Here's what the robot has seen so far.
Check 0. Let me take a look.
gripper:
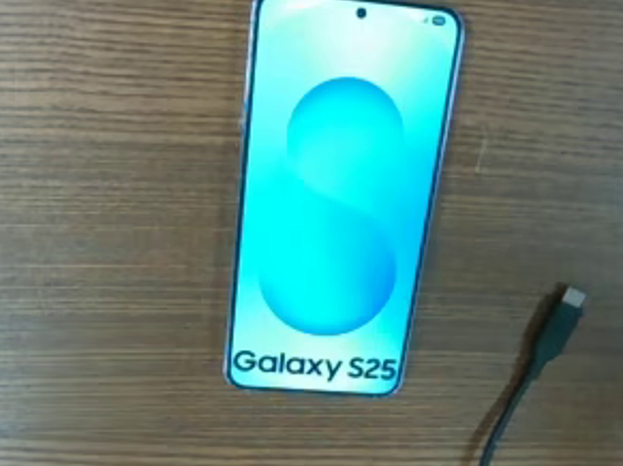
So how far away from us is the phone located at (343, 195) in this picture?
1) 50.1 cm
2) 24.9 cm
2

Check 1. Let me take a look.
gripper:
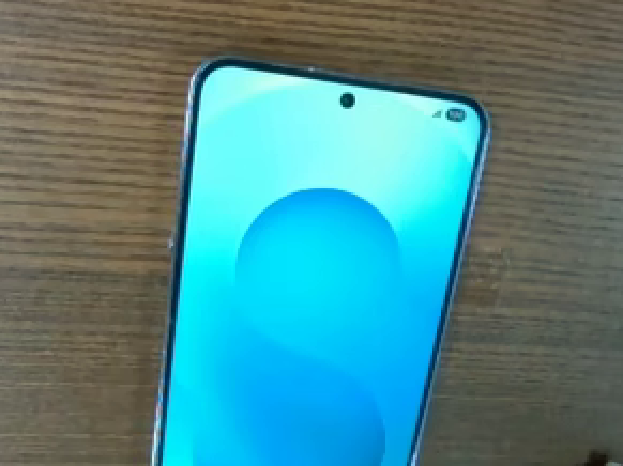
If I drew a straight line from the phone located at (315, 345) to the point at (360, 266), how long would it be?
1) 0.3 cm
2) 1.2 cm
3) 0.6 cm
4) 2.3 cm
4

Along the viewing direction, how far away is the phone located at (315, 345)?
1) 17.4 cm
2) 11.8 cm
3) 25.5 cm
1

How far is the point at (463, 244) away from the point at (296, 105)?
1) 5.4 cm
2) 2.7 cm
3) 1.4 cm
1

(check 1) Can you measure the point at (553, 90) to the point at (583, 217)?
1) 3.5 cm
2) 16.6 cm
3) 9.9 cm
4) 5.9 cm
1

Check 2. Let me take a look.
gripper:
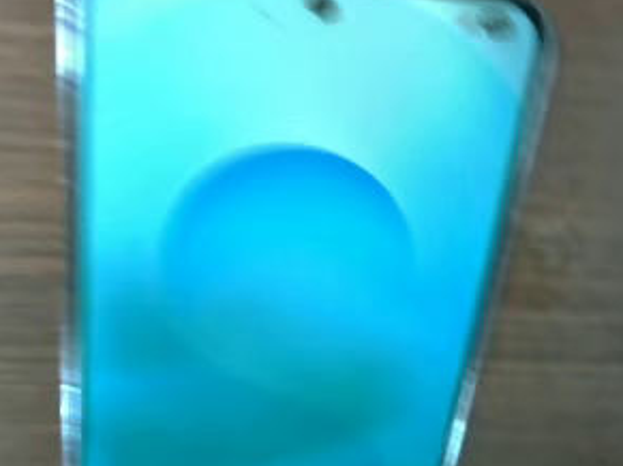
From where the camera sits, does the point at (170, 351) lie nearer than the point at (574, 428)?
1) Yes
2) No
1

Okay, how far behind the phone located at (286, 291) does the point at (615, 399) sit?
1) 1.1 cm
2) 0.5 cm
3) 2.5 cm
3

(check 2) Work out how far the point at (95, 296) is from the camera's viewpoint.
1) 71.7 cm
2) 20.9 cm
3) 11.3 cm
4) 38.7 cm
3

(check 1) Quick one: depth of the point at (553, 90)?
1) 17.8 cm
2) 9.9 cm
1

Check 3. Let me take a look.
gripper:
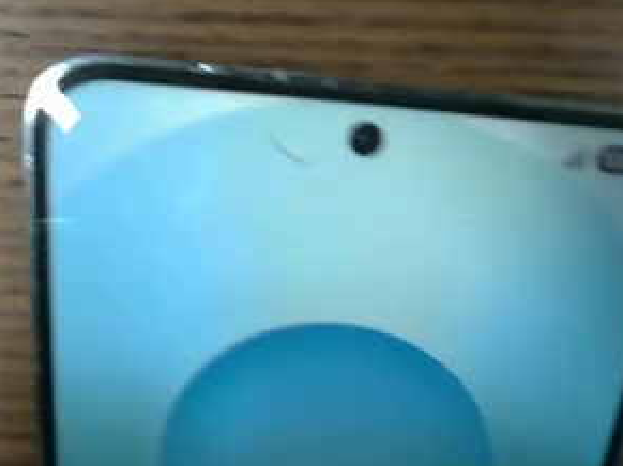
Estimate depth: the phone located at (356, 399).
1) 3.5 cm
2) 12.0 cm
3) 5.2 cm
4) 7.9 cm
4

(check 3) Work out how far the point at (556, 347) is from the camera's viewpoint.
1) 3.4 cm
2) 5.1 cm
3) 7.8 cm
3

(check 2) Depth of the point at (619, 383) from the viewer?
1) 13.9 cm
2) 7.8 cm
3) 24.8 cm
1

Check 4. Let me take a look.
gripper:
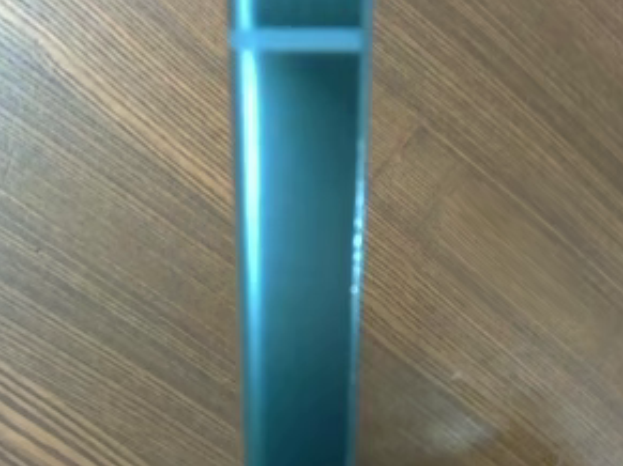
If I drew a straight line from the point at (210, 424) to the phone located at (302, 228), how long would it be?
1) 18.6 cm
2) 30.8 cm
2

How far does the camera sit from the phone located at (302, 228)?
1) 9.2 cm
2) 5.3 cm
2

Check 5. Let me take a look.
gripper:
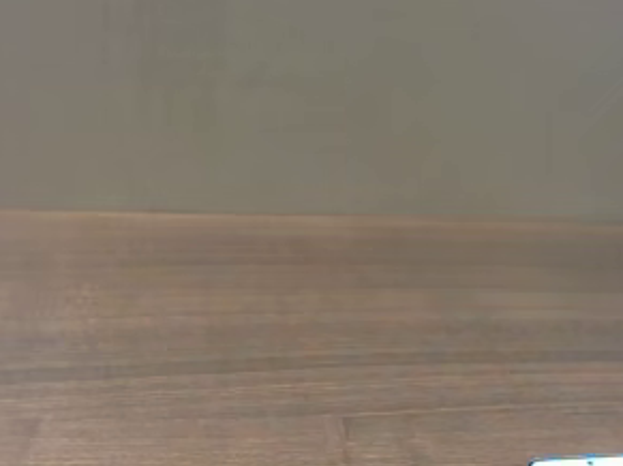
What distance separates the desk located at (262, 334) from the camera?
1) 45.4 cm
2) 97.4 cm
1

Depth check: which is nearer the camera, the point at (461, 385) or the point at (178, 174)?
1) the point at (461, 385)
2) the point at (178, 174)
1

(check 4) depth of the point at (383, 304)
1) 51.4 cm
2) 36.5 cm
2

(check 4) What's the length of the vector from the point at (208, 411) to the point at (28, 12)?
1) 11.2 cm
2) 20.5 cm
2

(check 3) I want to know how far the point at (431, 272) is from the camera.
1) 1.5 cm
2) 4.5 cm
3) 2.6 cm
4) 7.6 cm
4

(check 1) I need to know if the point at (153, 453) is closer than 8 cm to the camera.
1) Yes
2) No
2

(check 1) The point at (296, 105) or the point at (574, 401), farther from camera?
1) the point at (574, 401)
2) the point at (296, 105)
1

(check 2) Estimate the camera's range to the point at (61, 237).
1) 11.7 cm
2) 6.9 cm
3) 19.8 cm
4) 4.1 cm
1

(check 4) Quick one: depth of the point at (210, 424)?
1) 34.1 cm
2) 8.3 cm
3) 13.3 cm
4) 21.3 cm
1

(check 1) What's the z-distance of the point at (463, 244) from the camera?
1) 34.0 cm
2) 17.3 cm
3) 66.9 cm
2

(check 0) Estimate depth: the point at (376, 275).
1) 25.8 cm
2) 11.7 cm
1

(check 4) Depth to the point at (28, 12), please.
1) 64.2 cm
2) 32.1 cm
2

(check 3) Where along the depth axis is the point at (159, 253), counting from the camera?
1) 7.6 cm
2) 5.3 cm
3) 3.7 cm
1

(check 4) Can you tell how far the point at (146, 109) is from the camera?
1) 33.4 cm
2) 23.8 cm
1

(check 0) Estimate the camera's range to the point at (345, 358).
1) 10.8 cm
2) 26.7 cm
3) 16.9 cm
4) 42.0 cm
2

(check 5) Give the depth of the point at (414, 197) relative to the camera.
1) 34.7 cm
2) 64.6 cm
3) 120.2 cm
2

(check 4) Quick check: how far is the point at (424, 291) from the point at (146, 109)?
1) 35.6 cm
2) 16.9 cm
2

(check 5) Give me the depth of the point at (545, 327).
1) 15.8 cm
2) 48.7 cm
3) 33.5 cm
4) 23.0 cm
2

